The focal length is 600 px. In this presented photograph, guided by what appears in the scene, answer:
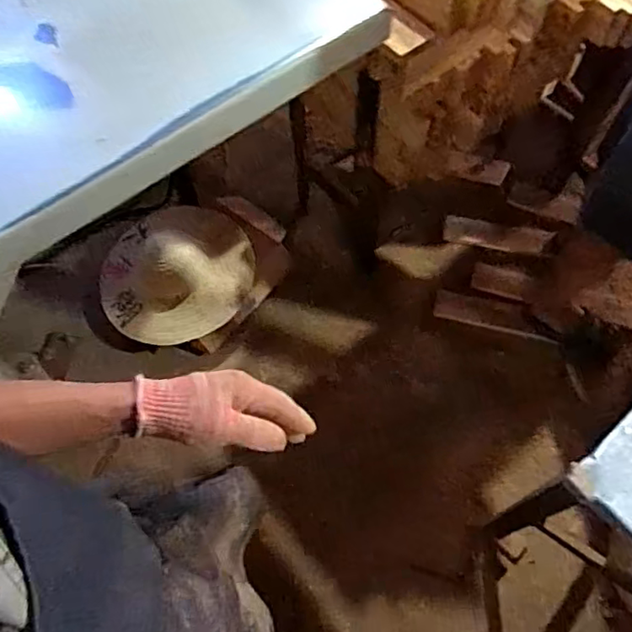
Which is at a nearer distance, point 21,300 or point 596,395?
point 596,395

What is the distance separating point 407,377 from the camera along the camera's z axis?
1615 millimetres

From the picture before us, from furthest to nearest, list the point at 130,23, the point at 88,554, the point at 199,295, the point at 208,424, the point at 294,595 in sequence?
1. the point at 199,295
2. the point at 294,595
3. the point at 130,23
4. the point at 208,424
5. the point at 88,554

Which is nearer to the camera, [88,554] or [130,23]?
[88,554]

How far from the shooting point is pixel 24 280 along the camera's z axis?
1.743 meters

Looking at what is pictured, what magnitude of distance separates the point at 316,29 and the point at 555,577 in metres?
1.235

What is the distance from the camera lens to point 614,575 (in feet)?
3.184

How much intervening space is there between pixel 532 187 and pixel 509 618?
124.6cm

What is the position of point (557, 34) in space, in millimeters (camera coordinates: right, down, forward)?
(451, -526, 1127)

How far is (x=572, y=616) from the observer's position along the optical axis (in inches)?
52.75

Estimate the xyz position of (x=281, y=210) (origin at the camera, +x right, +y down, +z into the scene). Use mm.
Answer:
(-104, -314, 1792)

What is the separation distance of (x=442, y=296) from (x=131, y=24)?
1056 mm

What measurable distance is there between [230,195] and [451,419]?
883 millimetres

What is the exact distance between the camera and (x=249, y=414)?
57.2 cm

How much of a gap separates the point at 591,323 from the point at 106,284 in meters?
1.283

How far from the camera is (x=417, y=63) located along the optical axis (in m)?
0.957

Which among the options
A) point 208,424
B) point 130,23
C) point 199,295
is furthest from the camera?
point 199,295

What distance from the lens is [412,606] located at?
1366 millimetres

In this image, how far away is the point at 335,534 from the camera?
150.3 centimetres

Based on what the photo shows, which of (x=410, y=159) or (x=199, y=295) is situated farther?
(x=199, y=295)

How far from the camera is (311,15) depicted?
0.880m

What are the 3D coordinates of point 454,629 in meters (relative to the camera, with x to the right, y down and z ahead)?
(0.301, 0.680, 1.311)

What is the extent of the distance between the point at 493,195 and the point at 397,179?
521 mm
